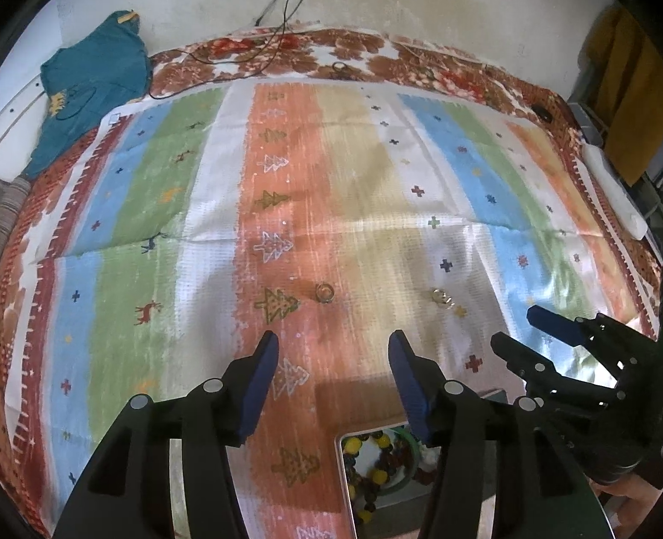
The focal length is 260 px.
How far does the camera sit from the spot at pixel <165, 263>? -> Roughly 0.241 metres.
Measure the straight-line distance from the spot at pixel <139, 391> to the spot at pixel <345, 342>. -> Roughly 0.208 metres.
which is deeper the spot at pixel <503, 194> or the spot at pixel <139, 391> -> The spot at pixel <503, 194>.
How far is it from the spot at pixel <503, 194> over to the spot at pixel <209, 304>? -> Roughly 0.458 metres.
What is the Euclidean distance between the spot at pixel <495, 165> and the spot at pixel <165, 263>? -> Roughly 0.555 metres.
Range to the spot at pixel <345, 342>? -> Roughly 0.235 metres.
I'd like the distance from the camera to the spot at pixel <174, 421>. -> Roughly 0.061 metres.
